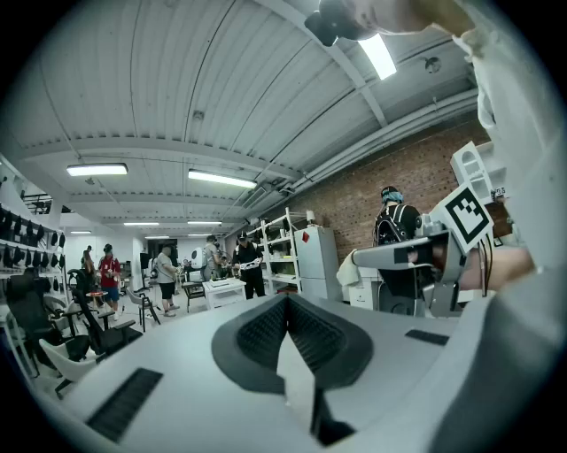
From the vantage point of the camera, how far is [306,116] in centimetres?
152.6

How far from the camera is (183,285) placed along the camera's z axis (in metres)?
2.588

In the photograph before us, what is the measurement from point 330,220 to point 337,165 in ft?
3.443

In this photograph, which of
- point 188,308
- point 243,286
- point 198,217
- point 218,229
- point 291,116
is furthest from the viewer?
point 218,229

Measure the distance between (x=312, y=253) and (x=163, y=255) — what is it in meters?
3.157

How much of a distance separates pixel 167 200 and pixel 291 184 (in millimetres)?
3140

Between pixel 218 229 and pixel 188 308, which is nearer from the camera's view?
pixel 188 308

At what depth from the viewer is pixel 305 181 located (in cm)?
261.7

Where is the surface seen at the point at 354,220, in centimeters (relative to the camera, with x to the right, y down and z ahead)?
(125.0, -11.3, 214.4)

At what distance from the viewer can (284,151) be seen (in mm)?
2076

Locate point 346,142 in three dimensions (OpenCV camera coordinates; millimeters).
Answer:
(1182, -1557, 2078)

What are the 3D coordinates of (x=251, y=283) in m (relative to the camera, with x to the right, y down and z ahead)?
(-0.578, 1.042, 2.321)

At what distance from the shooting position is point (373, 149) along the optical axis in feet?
5.436

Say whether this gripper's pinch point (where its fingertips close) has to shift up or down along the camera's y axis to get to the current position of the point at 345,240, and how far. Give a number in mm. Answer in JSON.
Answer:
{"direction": "down", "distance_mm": 183}

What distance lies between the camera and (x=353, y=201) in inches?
84.46

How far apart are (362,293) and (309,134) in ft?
8.096

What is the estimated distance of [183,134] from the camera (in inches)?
54.57

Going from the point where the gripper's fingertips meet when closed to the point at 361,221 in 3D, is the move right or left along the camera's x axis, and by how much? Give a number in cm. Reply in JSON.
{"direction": "right", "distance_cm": 132.0}

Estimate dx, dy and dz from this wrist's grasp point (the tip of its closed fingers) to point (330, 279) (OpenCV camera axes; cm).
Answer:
(76.2, 79.2, 190.9)

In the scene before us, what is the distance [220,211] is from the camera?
4659 mm

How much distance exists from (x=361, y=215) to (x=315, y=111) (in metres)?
1.734

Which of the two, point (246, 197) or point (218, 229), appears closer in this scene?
point (246, 197)

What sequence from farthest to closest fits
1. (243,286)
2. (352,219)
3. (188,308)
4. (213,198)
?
(213,198) → (188,308) → (352,219) → (243,286)

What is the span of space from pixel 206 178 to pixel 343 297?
321.1 centimetres

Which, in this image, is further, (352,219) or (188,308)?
(188,308)

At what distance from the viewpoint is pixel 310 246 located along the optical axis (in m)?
2.154

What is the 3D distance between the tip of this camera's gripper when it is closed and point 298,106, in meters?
2.052
